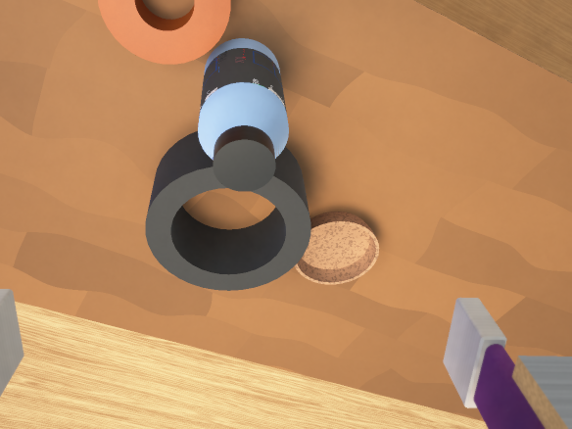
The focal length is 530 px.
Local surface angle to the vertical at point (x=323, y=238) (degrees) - 90 degrees
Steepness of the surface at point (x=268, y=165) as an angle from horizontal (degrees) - 0 degrees
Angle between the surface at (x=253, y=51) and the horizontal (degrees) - 90 degrees
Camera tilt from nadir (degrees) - 40 degrees
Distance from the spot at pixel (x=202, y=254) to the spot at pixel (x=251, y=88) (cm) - 15 cm
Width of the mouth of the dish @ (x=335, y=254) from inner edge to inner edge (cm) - 6 cm
